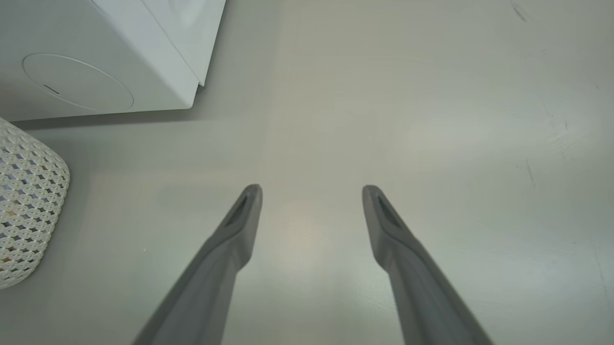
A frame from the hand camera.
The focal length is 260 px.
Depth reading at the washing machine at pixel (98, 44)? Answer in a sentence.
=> The depth of the washing machine at pixel (98, 44) is 0.256m.
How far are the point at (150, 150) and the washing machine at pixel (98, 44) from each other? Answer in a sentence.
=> The real-world distance between the point at (150, 150) and the washing machine at pixel (98, 44) is approximately 0.158m.
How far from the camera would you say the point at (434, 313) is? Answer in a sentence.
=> Measured from the camera, the point at (434, 313) is 0.060m away.
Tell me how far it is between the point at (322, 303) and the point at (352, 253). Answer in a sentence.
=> Measured in 3D, the distance from the point at (322, 303) to the point at (352, 253) is 0.063m.
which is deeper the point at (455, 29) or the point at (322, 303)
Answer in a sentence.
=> Of the point at (455, 29) and the point at (322, 303), the more distant from the viewpoint is the point at (455, 29).
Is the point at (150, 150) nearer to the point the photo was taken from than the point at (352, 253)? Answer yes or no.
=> no
